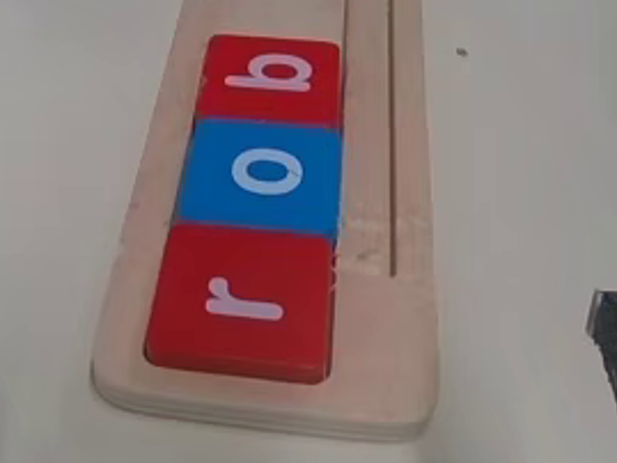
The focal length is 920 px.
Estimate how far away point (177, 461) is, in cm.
15.7
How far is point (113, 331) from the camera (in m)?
0.168
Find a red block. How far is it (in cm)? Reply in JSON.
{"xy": [246, 296], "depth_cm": 16.4}
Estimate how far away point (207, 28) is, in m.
0.232
